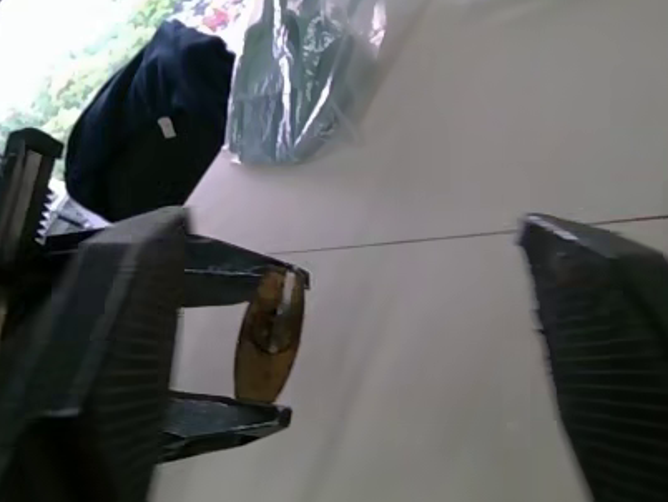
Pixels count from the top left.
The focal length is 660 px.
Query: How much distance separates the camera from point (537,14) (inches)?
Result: 17.0 inches.
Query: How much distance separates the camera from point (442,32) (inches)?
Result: 19.9 inches.
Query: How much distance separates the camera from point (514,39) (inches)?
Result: 17.1 inches.
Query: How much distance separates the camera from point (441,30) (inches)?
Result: 20.1 inches.
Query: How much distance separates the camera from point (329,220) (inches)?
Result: 18.4 inches.
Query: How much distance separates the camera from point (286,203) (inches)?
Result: 21.0 inches.
